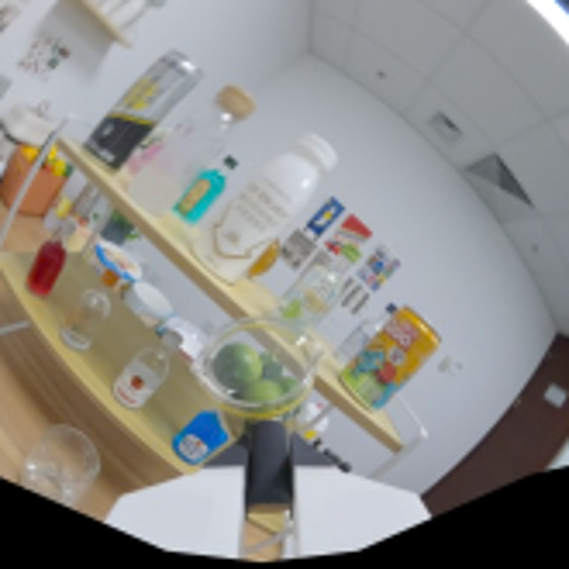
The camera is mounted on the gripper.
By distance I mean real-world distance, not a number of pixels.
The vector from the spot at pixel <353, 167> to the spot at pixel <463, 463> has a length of 2.8 m.
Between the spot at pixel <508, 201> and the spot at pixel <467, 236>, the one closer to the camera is the spot at pixel <508, 201>.
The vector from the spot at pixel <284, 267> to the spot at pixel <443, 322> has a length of 1.3 m.
